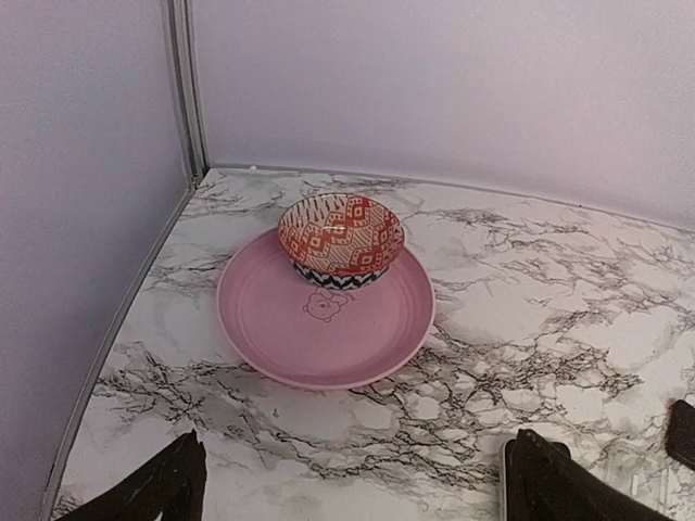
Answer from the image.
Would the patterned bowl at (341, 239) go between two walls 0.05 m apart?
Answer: Nope.
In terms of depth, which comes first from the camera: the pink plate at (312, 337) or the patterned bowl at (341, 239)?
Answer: The pink plate is closer.
